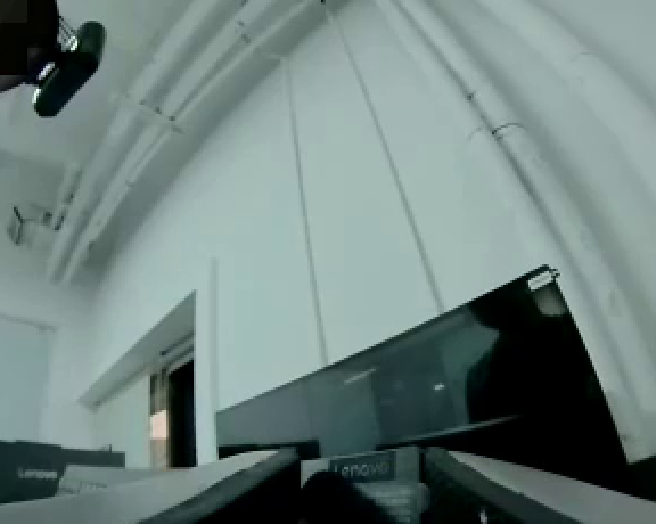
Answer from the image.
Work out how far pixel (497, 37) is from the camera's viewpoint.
~70.9 cm.
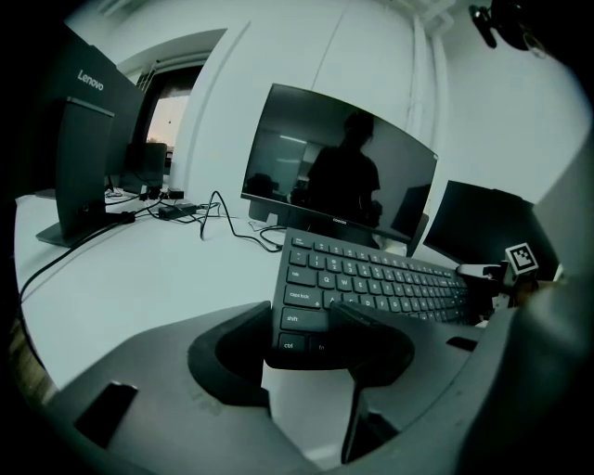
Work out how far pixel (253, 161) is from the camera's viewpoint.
~36.0 cm.
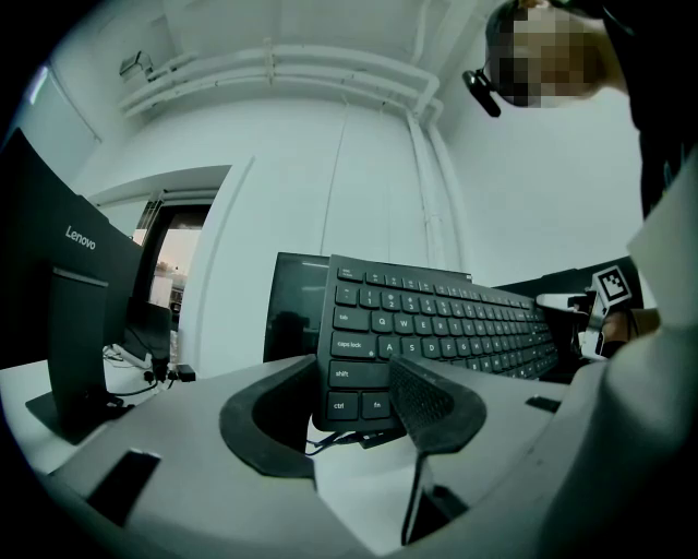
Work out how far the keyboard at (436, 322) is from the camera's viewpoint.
~11.0 cm.
